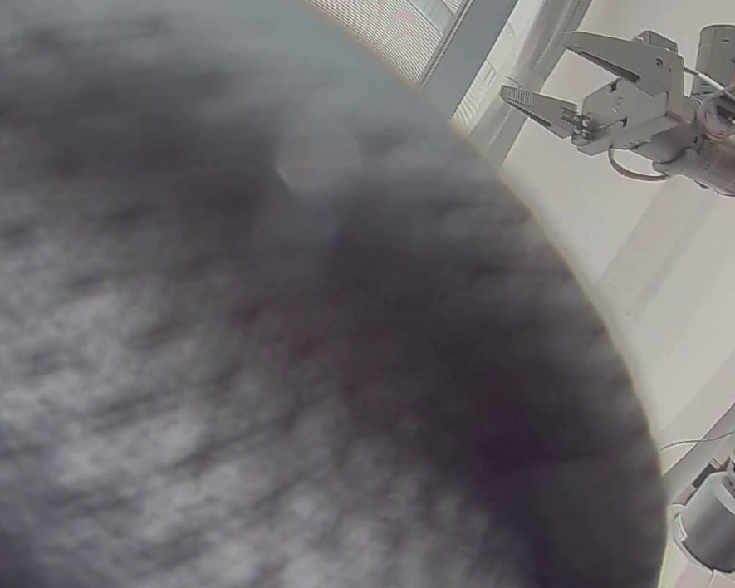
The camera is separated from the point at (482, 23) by 56.2in.
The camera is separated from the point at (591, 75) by 69.9in.
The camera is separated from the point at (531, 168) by 80.0in.
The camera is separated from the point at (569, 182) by 77.9in.
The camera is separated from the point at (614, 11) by 66.8in.
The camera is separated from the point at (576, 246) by 79.2in.
